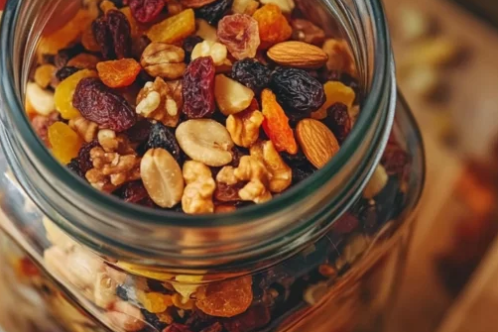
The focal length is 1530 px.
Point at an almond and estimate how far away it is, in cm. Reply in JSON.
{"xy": [298, 55], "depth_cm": 41.5}
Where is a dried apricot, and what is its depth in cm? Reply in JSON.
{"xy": [278, 124], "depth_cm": 40.3}
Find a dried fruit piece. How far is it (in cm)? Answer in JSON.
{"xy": [103, 105], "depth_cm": 40.5}
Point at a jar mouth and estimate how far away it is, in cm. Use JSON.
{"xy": [249, 215], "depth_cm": 36.8}
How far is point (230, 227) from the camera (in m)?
0.371
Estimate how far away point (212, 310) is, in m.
0.401
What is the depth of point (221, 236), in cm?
37.5
